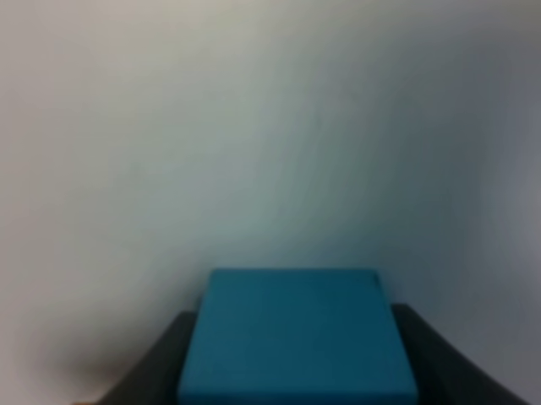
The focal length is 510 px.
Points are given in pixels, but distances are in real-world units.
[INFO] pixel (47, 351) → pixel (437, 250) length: 4.4 inches.
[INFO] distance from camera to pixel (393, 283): 5.5 inches.
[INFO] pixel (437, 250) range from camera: 5.3 inches.
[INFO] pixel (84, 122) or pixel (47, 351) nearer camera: Pixel (84, 122).
